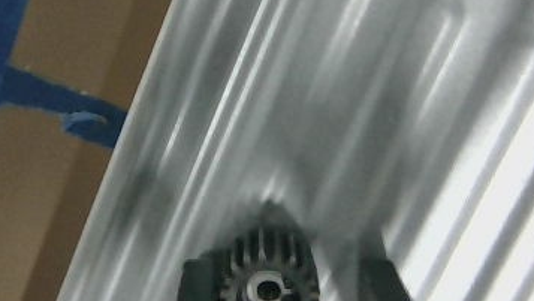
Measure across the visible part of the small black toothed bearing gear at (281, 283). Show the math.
True span ≈ 1.9 cm
Edges: (222, 283), (317, 283)
Span in pixels = 317 − 222 = 95 px
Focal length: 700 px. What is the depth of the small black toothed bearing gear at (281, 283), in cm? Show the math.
Depth = focal length × true span ÷ span in pixels = 700 × 1.9 ÷ 95 = 14.0 cm
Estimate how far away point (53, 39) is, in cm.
14.6
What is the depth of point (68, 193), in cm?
15.3
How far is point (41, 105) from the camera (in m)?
0.149
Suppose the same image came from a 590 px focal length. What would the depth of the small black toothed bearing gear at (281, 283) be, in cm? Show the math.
Depth = focal length × true span ÷ span in pixels = 590 × 1.9 ÷ 95 = 11.8 cm
